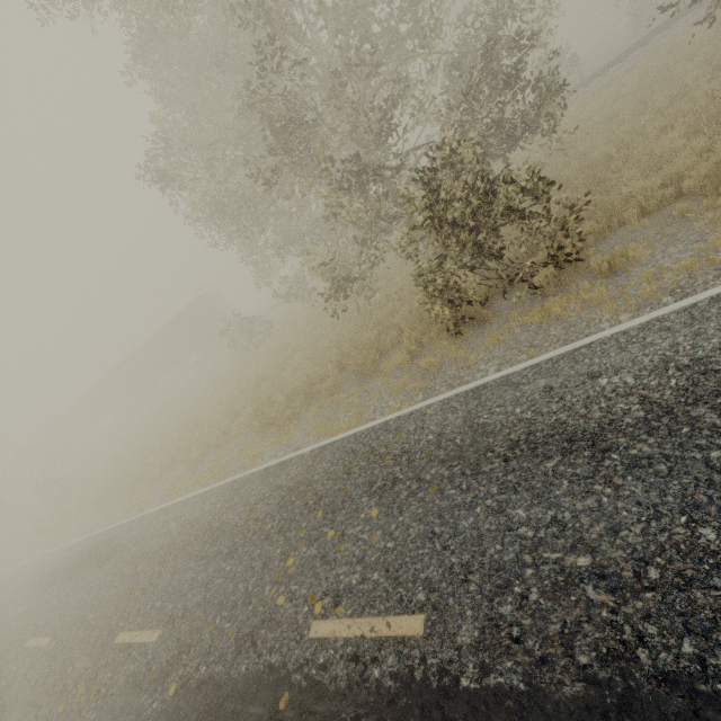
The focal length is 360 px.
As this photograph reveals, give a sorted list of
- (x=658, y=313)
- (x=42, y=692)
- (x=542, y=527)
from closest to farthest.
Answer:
(x=542, y=527), (x=658, y=313), (x=42, y=692)

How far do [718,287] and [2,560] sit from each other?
34.8m

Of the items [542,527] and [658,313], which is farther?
[658,313]

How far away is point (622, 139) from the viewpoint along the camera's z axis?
10383mm

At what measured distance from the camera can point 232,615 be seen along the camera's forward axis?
5.23 meters

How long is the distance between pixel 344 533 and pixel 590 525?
313cm

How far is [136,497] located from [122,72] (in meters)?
15.3

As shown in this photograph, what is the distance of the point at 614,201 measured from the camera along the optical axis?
319 inches

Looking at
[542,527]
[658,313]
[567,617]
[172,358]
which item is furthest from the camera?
[172,358]

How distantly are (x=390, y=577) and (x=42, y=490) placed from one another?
99.4 feet

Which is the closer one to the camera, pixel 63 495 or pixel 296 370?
pixel 296 370

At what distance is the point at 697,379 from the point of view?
371 centimetres

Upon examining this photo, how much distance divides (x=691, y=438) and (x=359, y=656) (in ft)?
12.4

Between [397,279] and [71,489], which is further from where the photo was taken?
[71,489]

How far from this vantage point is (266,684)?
403 cm

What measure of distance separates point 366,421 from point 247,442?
215 inches

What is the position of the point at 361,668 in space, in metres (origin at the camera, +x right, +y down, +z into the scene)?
(0.01, 3.01, 3.52)

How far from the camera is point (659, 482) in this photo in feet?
10.4

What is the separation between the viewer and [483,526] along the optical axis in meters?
3.88

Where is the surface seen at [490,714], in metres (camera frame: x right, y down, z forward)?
(0.97, 2.63, 2.68)

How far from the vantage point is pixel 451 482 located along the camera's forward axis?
464 centimetres

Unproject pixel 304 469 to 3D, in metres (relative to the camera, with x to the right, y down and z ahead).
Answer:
(-1.14, 2.22, 7.35)
